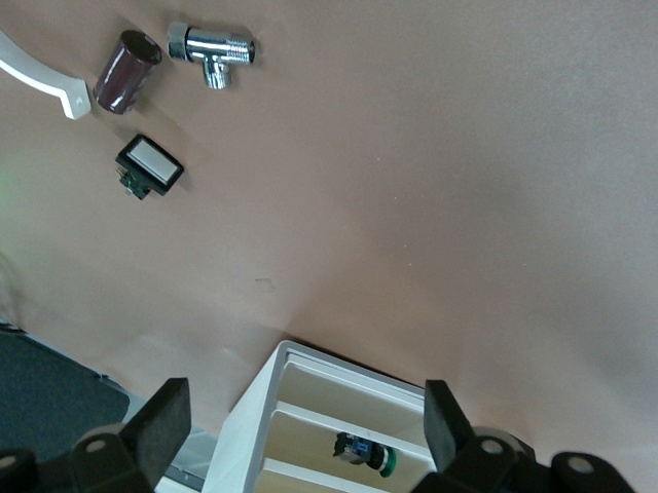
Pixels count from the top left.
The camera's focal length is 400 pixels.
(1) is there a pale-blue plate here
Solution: no
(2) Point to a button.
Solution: [362, 453]
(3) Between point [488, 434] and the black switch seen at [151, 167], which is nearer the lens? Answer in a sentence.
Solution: Checking the black switch seen at [151, 167] against point [488, 434], the one with less depth is point [488, 434].
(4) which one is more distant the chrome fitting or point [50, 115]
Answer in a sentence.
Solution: Between point [50, 115] and the chrome fitting, the one that lies farther from the camera is point [50, 115].
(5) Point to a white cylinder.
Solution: I can't spot any white cylinder.
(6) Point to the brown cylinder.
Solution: [125, 71]
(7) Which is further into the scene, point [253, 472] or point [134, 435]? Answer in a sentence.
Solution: Of point [253, 472] and point [134, 435], the camera is farther from point [253, 472].
